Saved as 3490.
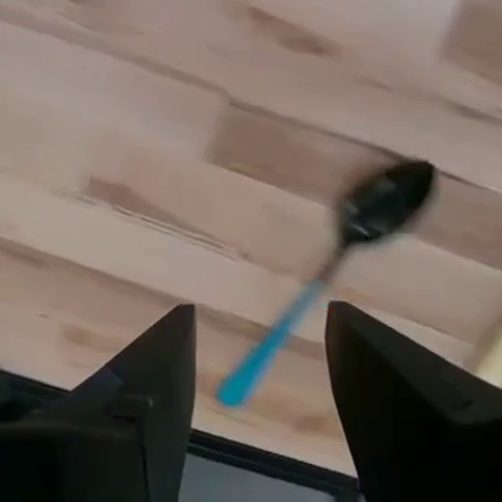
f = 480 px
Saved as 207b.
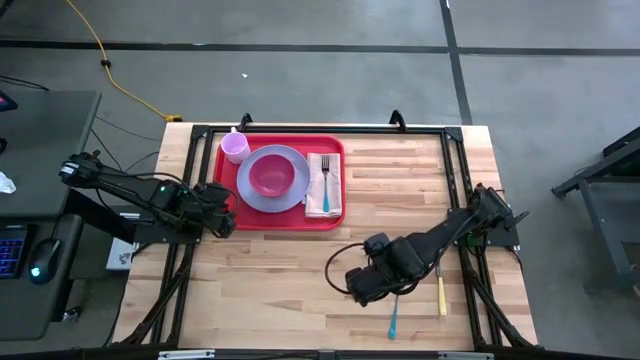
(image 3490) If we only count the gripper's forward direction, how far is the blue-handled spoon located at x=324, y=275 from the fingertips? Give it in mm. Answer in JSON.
{"answer_mm": 179}
